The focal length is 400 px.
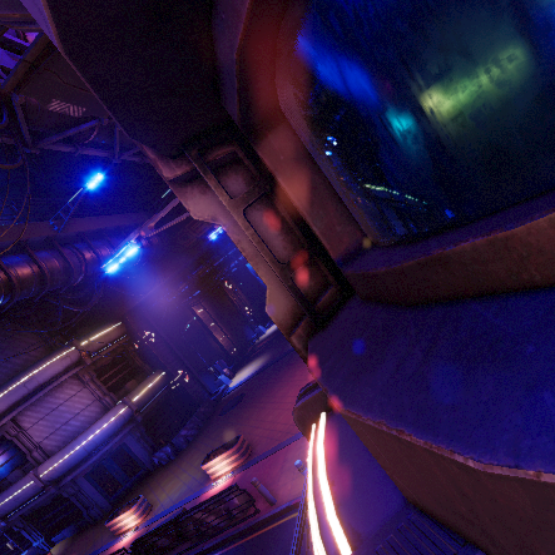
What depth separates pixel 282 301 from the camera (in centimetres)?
358

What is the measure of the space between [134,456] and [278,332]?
18.2 meters

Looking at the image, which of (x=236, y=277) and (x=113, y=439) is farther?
(x=236, y=277)

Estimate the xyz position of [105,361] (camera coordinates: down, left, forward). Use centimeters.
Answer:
(584, 1149, 2753)

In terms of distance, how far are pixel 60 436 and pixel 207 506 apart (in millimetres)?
14953

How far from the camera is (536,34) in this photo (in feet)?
3.28

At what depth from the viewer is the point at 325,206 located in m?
2.69

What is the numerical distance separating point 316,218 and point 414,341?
139cm

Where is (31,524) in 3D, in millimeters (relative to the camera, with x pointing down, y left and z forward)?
(15455, 15223, 24477)

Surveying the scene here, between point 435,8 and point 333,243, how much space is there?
65.0 inches

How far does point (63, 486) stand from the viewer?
23.1m

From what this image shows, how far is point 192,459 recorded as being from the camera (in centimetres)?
2153

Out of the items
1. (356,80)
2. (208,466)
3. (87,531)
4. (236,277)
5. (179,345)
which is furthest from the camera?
(236,277)

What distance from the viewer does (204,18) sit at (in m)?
1.68

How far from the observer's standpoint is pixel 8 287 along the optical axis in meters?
15.1

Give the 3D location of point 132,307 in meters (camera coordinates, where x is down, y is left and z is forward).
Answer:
(2.33, 10.17, 29.21)

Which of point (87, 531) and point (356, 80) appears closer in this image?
point (356, 80)

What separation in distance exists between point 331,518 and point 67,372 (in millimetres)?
25531

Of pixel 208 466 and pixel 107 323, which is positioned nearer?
pixel 208 466

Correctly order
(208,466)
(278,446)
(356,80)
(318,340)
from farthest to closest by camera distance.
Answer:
(208,466)
(278,446)
(318,340)
(356,80)

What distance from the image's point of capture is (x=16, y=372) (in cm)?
2312

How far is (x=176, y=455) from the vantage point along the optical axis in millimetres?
24168

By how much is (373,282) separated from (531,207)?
0.94 meters
